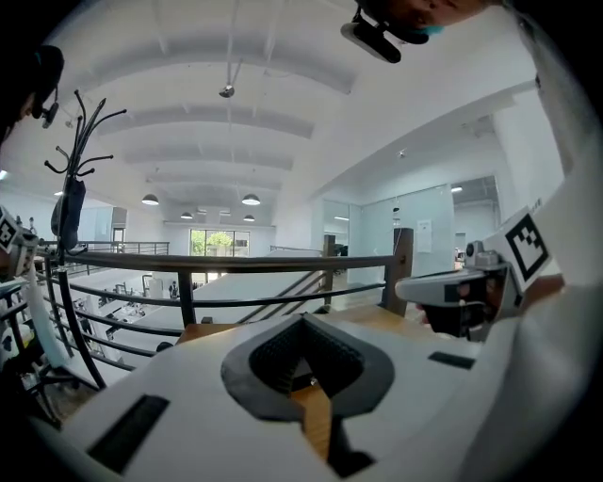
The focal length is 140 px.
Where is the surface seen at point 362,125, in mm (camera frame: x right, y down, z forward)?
(870, -1614, 1507)

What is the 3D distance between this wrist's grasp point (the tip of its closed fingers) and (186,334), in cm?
65.6

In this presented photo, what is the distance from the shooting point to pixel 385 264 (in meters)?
1.07

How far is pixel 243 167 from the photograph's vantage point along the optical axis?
425.0 cm

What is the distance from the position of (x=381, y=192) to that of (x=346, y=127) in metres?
2.29

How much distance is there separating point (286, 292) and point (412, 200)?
3.35 metres

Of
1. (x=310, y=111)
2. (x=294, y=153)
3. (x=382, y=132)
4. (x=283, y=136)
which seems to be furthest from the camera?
(x=294, y=153)

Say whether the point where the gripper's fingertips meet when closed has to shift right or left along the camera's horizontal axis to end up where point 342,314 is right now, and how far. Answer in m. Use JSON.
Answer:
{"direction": "right", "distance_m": 0.230}

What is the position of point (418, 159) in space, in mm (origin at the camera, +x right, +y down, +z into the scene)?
(2615, -1837, 2265)

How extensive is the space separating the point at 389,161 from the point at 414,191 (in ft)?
3.51

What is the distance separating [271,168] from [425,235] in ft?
15.76

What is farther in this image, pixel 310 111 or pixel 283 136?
pixel 283 136

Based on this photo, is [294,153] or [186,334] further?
[294,153]

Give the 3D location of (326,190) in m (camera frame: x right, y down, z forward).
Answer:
(0.574, -1.089, 2.766)

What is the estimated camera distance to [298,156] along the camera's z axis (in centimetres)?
394.2

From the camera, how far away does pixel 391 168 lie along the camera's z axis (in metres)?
3.03

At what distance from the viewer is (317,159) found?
2.76 m

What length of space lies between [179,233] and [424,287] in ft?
24.62

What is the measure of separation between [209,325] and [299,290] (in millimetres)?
1918

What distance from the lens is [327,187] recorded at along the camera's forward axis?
2632 millimetres

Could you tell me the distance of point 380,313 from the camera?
69.0 cm

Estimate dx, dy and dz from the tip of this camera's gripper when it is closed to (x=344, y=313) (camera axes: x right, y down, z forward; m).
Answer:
(0.249, 0.333, 0.616)

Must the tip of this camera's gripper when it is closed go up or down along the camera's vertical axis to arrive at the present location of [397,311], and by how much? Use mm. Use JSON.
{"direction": "down", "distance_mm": 637}

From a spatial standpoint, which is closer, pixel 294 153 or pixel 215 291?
pixel 215 291

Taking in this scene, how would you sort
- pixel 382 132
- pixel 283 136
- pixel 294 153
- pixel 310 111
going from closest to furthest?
1. pixel 382 132
2. pixel 310 111
3. pixel 283 136
4. pixel 294 153

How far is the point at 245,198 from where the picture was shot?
385.3cm

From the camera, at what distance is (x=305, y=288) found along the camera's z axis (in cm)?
236.3
